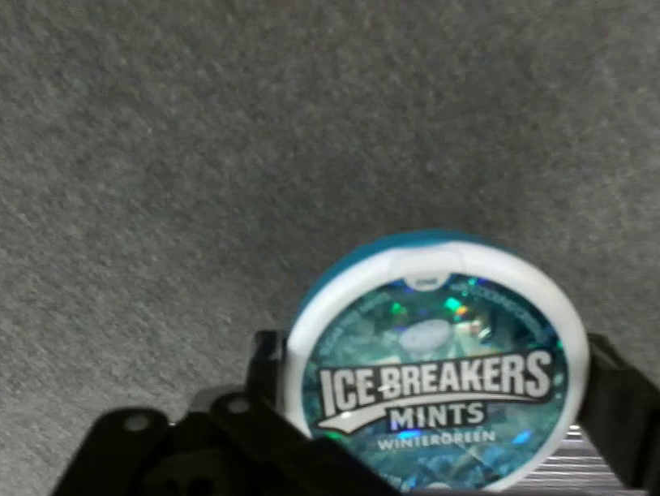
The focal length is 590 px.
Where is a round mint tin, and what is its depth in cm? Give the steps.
Location: (436, 374)
Edges: (316, 288), (563, 435)
Apparent size = √((563 − 316)² + (435 − 288)²) = 287 px
Physical size ≈ 7.6 cm
Depth = focal length × physical size ÷ apparent size = 590 × 7.6 ÷ 287 = 15.6 cm
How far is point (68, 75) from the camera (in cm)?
17.6
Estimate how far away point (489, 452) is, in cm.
16.0
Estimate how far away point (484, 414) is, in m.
0.155
